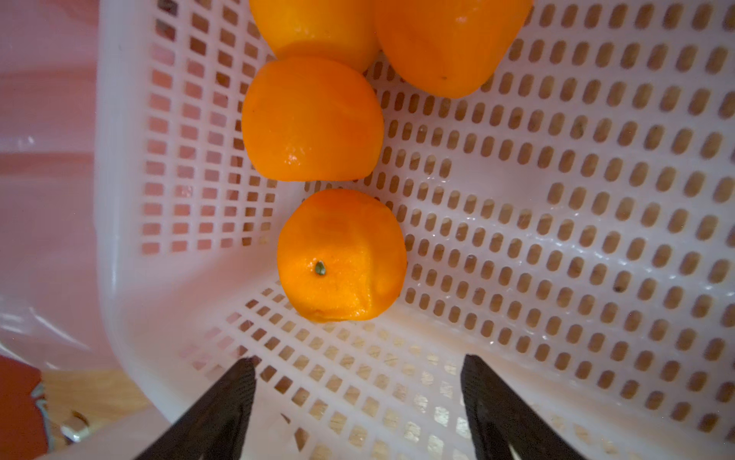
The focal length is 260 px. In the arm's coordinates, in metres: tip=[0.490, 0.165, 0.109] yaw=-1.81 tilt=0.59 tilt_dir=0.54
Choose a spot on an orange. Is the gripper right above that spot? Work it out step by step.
Orange: at (340, 259)
Going straight down, the gripper lands at: (414, 301)
Gap right in the picture ≈ -0.024 m
Gap up in the picture ≈ 0.032 m
Picture right, in the arm's axes = (cos(yaw), sin(yaw)) = (cos(-1.81), sin(-1.81)) = (-0.237, -0.972)
Picture up, in the arm's axes = (-sin(yaw), cos(yaw)) = (0.972, -0.237)
Move = gap right · picture right + gap up · picture up = -0.024 · (-0.237, -0.972) + 0.032 · (0.972, -0.237) = (0.037, 0.016) m
Target = tip + move = (0.490, 0.165) + (0.037, 0.016) = (0.527, 0.181) m
Length of the move = √(0.037² + 0.016²) = 0.040 m
Lined up (within 0.02 m)? 0.040 ≥ 0.02, so no
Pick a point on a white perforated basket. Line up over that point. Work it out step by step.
White perforated basket: at (555, 186)
Going straight down, the gripper lands at: (414, 301)
Gap right in the picture ≈ 0.073 m
Gap up in the picture ≈ 0.067 m
Picture right, in the arm's axes = (cos(yaw), sin(yaw)) = (cos(-1.81), sin(-1.81)) = (-0.237, -0.972)
Picture up, in the arm's axes = (-sin(yaw), cos(yaw)) = (0.972, -0.237)
Move = gap right · picture right + gap up · picture up = 0.073 · (-0.237, -0.972) + 0.067 · (0.972, -0.237) = (0.048, -0.087) m
Target = tip + move = (0.490, 0.165) + (0.048, -0.087) = (0.538, 0.078) m
Length of the move = √(0.048² + (-0.087)²) = 0.099 m
Lined up before moving (within 0.02 m)? 0.099 ≥ 0.02, so no
